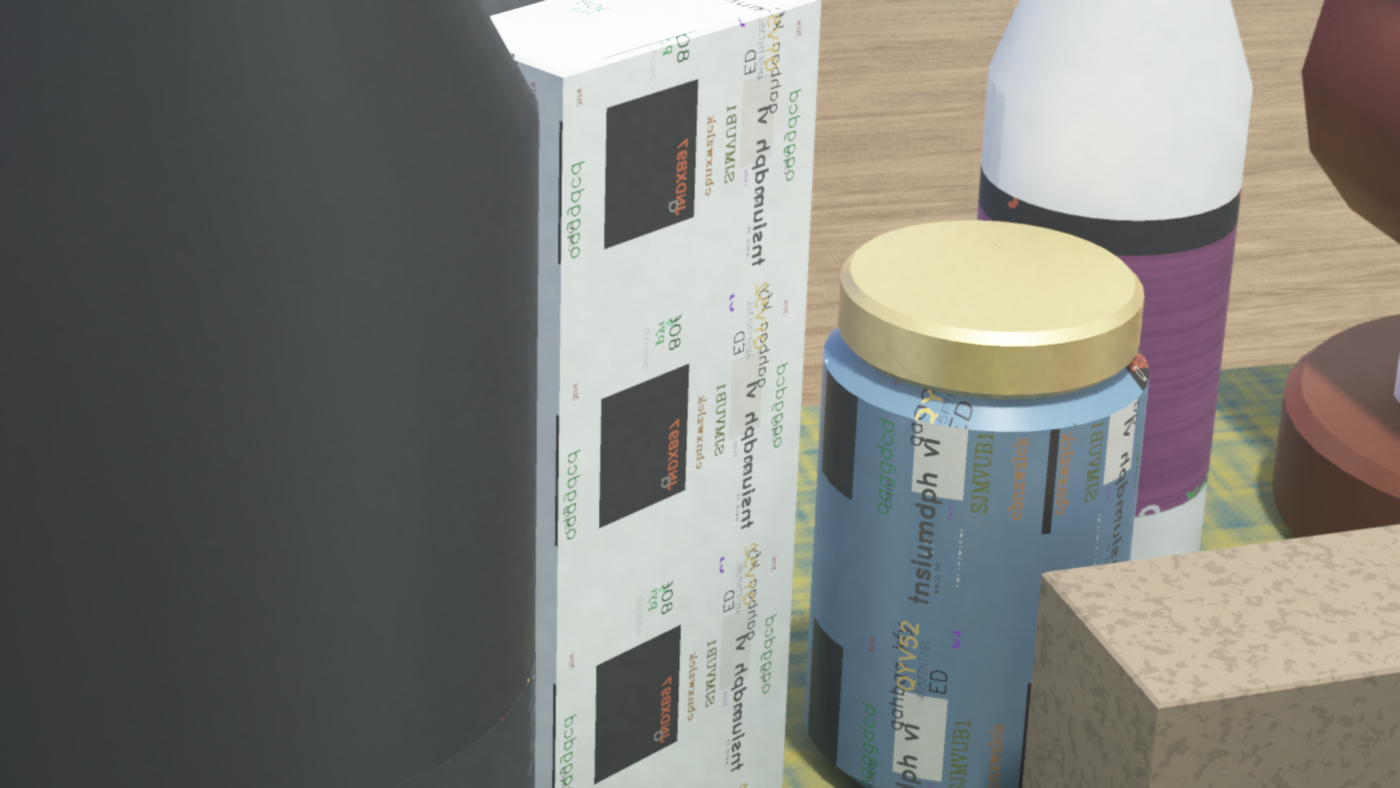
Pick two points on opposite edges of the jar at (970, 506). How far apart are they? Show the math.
Real size ≈ 6.8 cm
Edges: (816, 498), (1134, 515)
Size in pixels = √((1134 − 816)² + (515 − 498)²) = 318 px
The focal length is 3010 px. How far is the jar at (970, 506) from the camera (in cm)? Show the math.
Distance = focal length × real size / size in pixels = 3010 × 6.8 / 318 = 64.4 cm
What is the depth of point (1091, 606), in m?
0.599
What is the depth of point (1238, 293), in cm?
301.1
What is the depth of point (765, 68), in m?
0.570
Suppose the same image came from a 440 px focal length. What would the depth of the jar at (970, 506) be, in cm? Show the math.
Distance = focal length × real size / size in pixels = 440 × 6.8 / 318 = 9.4 cm
